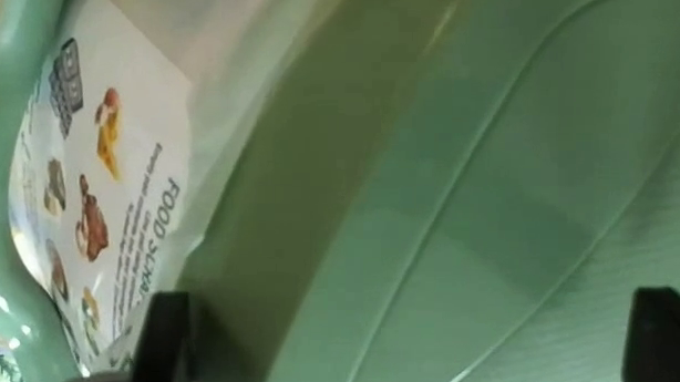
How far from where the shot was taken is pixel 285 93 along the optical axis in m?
0.140

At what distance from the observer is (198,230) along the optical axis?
152 mm

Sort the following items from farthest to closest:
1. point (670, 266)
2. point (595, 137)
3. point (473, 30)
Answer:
point (670, 266), point (595, 137), point (473, 30)

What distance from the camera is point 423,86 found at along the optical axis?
5.07 inches

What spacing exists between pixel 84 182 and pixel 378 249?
0.095 metres

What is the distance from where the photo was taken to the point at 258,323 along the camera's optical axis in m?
0.144

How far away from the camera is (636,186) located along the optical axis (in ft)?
0.529

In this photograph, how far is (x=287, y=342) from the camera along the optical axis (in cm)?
14.2

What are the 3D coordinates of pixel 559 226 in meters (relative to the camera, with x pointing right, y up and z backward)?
(0.041, -0.007, -0.157)

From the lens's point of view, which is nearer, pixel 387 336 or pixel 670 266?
pixel 387 336

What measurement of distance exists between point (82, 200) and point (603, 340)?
12.9 cm

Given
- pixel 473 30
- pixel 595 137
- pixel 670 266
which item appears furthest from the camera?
pixel 670 266

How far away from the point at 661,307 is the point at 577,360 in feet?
0.115

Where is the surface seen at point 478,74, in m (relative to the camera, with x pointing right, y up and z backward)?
(0.021, 0.018, -0.131)

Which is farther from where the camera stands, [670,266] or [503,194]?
[670,266]

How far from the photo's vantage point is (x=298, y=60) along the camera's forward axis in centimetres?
13.9

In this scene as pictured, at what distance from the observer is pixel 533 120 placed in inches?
5.51

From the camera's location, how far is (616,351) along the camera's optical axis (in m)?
0.189

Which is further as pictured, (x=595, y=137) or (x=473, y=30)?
(x=595, y=137)

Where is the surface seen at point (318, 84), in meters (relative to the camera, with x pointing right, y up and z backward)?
(-0.004, 0.018, -0.137)

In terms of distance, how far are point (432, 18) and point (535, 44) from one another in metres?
0.017

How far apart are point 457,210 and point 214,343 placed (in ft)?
0.168
